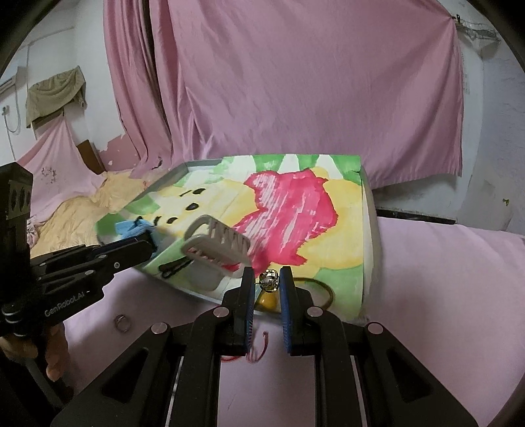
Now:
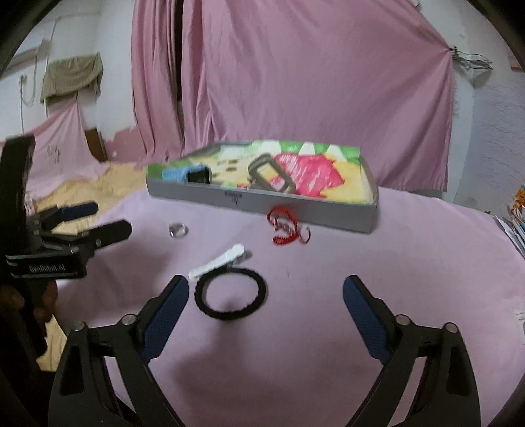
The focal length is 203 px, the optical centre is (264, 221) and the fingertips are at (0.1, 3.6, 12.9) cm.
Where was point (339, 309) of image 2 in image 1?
out of view
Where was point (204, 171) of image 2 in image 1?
[146, 233]
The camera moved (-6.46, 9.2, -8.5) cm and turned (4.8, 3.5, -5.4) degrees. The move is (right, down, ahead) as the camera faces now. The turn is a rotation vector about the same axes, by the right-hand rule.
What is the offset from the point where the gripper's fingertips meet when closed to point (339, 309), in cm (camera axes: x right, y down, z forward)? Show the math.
In image 1: out of view, so can't triangulate
Depth by eye ≈ 13.6 cm
Right of the camera ≈ 5.7 cm
Down from the camera ≈ 6.7 cm
Offset = (right, down, depth) - fingertips = (5.7, 6.7, 13.6) - (0.1, 3.6, 12.9) = (5.6, 3.1, 0.7) cm
Would the fingertips close on that exact spot? no
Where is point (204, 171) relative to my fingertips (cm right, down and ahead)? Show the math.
In image 1: (146, 233)
Lens distortion: too large to triangulate
Depth by eye ≈ 28.4 cm
Right of the camera ≈ -8.8 cm
Down from the camera ≈ -7.3 cm
Offset = (right, down, depth) - fingertips = (-8.8, -7.3, 28.4) - (0.1, 3.6, 12.9) = (-8.9, -10.9, 15.5) cm
Would the fingertips close on that exact spot? no
